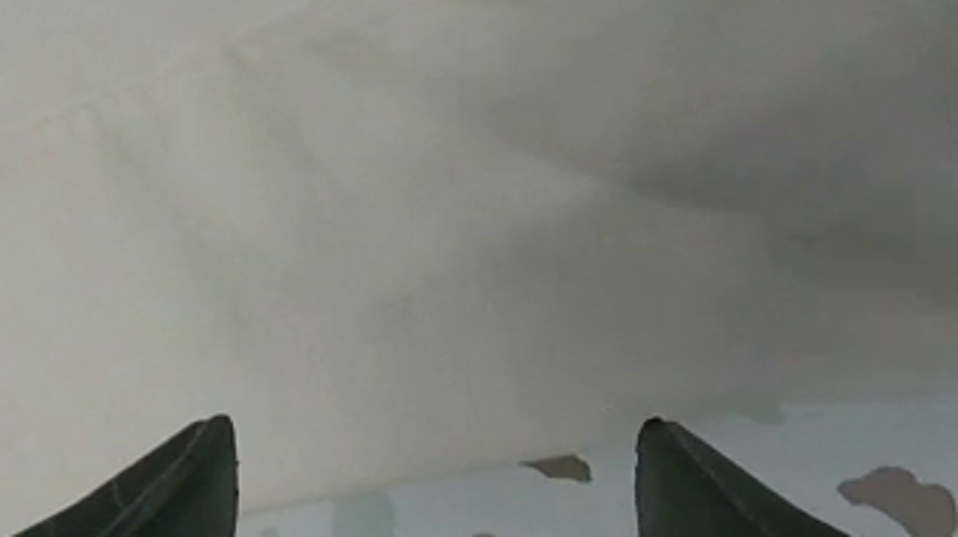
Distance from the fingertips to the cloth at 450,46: 6.7 centimeters.
